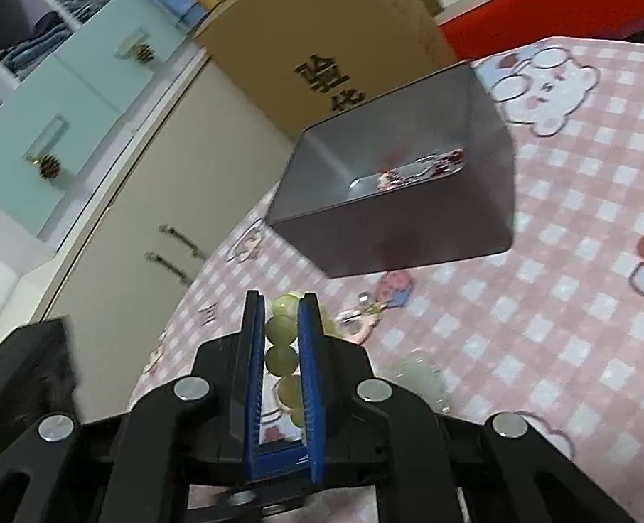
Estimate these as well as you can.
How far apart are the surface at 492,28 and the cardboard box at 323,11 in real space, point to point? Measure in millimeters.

576 millimetres

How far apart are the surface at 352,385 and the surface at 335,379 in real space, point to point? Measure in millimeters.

4 millimetres

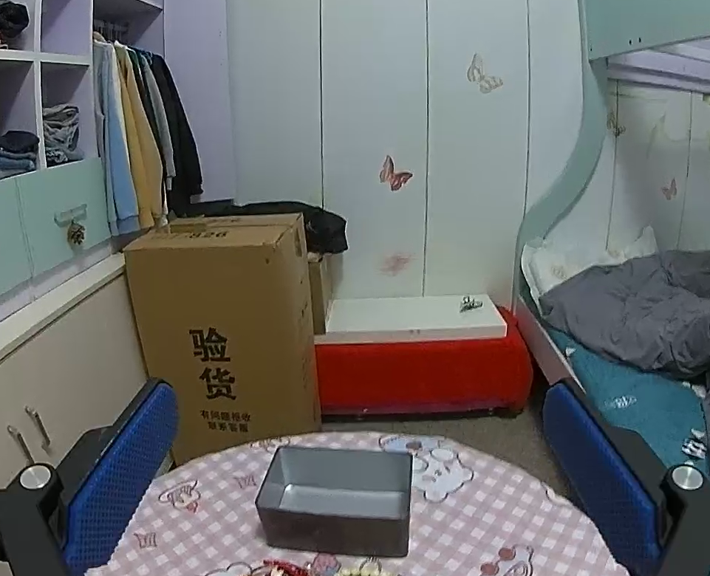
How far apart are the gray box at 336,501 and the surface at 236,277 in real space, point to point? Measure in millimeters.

705 millimetres

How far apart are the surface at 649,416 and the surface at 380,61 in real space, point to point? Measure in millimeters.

1437 millimetres

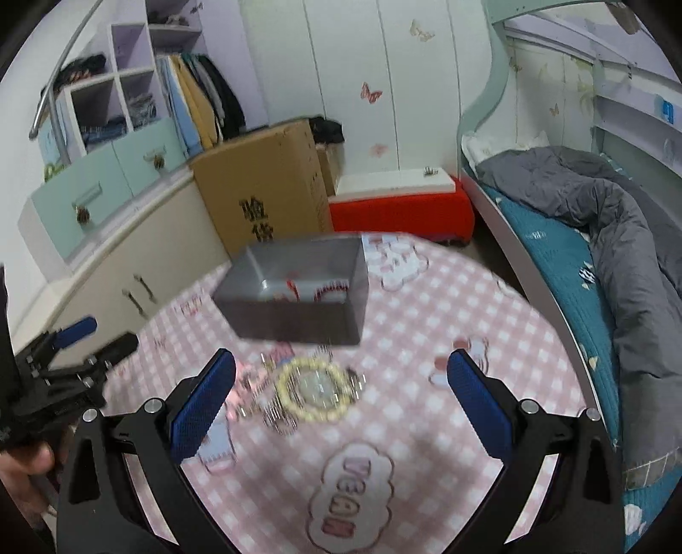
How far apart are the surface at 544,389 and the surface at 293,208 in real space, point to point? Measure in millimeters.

953 millimetres

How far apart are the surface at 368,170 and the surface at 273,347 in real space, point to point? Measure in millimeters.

1465 millimetres

